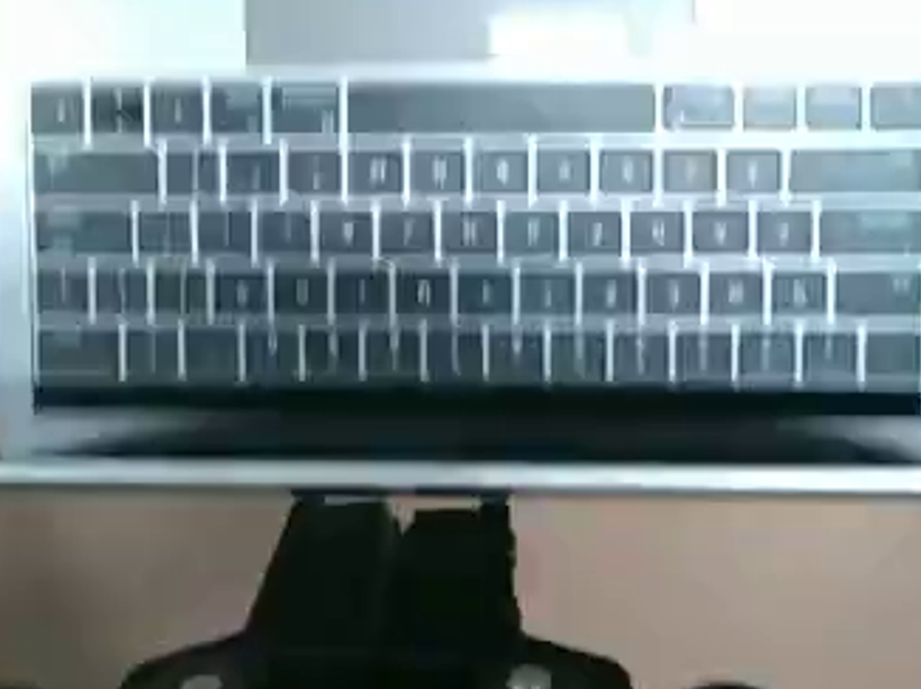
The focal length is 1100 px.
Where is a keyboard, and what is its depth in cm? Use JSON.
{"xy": [238, 232], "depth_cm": 33.9}
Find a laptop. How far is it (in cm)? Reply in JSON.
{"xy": [526, 111], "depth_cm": 33.1}
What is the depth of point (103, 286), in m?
0.343
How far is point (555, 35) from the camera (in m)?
0.329
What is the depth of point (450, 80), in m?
0.332
